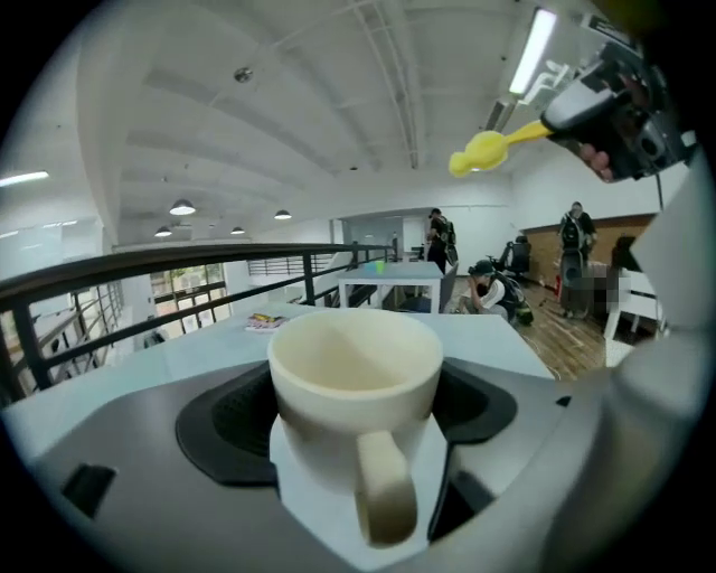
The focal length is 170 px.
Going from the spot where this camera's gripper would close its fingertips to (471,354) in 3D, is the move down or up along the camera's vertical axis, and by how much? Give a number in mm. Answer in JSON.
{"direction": "down", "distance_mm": 77}

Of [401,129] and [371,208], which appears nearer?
[401,129]

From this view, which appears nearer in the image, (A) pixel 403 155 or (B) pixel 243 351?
(B) pixel 243 351

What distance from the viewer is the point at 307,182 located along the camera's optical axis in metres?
5.562

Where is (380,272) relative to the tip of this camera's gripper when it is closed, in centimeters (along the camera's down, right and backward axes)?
(-12.0, 20.4, -128.5)

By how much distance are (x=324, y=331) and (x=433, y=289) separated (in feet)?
3.668

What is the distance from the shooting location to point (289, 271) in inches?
261.61

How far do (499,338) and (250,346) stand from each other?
52.9 cm

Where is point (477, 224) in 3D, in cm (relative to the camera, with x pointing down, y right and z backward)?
(-171.2, 370.5, -434.3)

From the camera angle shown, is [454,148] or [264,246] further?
[454,148]

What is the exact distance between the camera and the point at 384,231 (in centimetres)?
590.5

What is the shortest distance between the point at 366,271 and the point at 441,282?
25.69 inches

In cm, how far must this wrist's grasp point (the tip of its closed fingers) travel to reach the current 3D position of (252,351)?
30.6

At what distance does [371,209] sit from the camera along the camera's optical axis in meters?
5.251

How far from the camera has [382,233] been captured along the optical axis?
5.954 meters

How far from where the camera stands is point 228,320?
461 millimetres

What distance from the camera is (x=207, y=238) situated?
16.442 feet

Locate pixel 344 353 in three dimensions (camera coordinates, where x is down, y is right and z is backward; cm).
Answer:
(5.0, -0.8, -11.0)

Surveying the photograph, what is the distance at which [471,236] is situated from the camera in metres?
4.491

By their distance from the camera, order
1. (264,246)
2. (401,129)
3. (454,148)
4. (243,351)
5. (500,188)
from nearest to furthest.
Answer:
(243,351) < (264,246) < (401,129) < (454,148) < (500,188)

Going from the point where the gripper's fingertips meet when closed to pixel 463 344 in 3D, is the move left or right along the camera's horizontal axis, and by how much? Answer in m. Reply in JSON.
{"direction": "right", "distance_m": 0.200}

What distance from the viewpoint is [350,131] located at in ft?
9.673

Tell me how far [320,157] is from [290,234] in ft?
10.482

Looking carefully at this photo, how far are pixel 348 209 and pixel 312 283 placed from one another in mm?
4899

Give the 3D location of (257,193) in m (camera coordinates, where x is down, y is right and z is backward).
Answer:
(-3.088, -3.445, -5.065)

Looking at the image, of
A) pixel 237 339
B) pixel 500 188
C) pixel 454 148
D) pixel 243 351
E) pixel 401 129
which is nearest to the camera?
pixel 243 351

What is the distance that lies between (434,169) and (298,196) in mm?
4806
